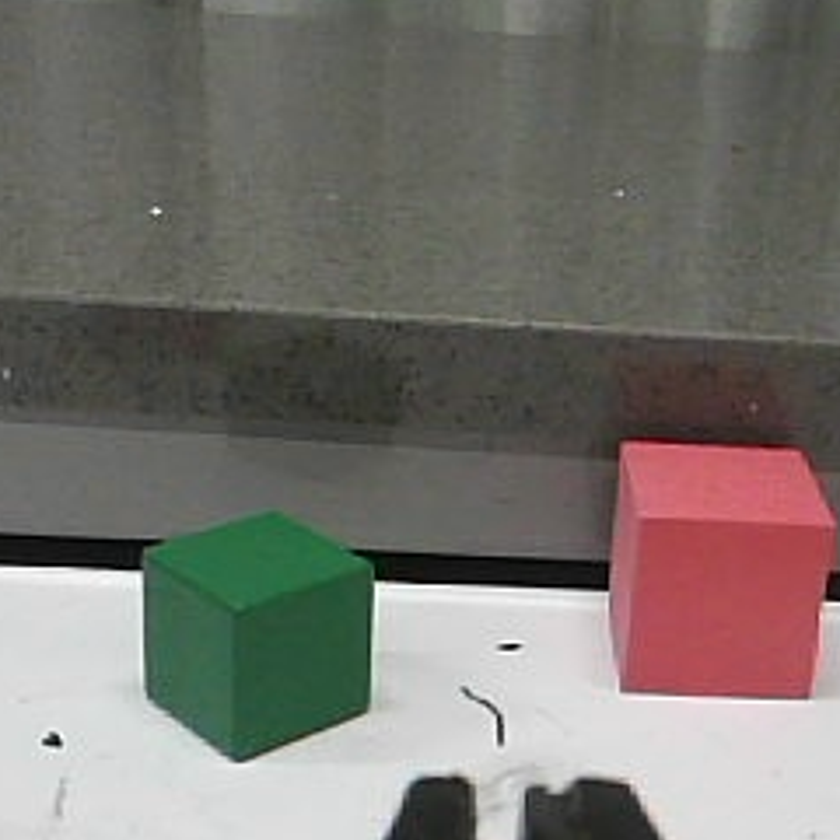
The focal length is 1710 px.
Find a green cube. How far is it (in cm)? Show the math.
Location: (260, 607)
Opposite edges: (259, 516), (259, 750)
Span in the image = 750 - 516 = 234 px
True span ~ 7.0 cm
Distance from the camera = focal length * true span / span in the image = 1710 * 7.0 / 234 = 51.2 cm
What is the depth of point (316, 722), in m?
0.496
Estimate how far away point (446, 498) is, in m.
0.587
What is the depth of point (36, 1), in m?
1.105
